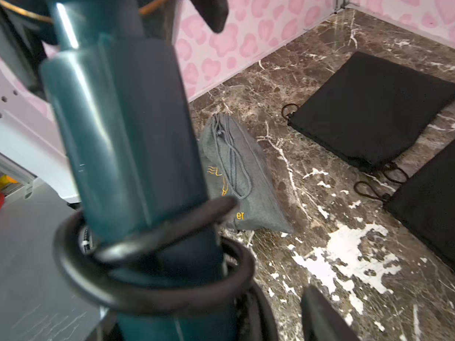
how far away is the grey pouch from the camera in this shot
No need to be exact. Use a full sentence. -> Relative to the camera, the grey pouch sits at a depth of 391 mm.
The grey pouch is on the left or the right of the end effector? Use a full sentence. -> Measured against the claw, the grey pouch lies right.
